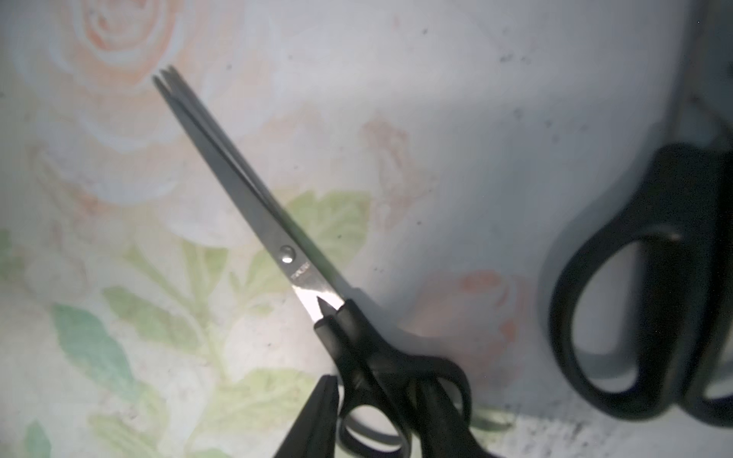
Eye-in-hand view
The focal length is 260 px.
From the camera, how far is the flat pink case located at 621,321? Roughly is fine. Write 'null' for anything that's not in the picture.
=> null
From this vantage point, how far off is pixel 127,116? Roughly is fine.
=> 4 in
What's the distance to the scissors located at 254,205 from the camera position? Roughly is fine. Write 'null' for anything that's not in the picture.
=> 4 in
